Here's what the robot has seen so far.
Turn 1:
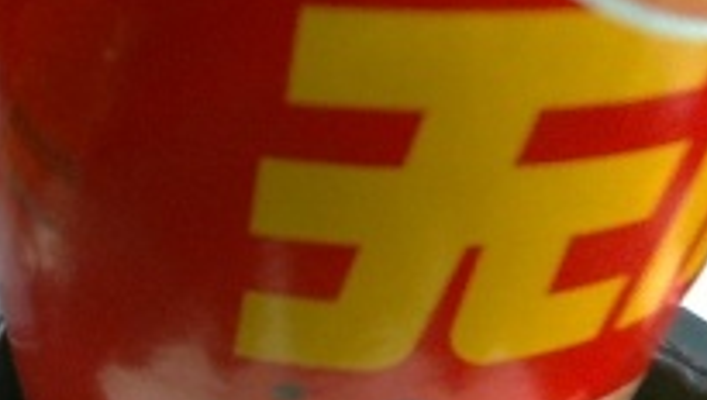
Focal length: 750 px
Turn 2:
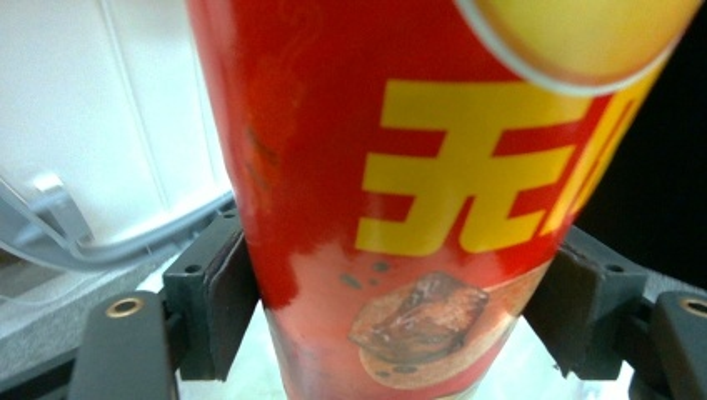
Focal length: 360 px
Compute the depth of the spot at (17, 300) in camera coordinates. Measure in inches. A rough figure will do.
56 inches
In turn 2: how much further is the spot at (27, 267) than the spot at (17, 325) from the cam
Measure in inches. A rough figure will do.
10 inches
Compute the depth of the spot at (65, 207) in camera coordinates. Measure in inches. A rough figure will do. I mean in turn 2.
6 inches
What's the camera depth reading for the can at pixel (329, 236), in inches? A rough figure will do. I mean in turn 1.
2 inches
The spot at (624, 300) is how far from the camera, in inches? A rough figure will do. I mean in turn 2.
3 inches
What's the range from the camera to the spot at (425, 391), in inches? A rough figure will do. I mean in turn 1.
2 inches
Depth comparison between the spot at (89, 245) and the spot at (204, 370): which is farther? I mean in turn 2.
the spot at (89, 245)
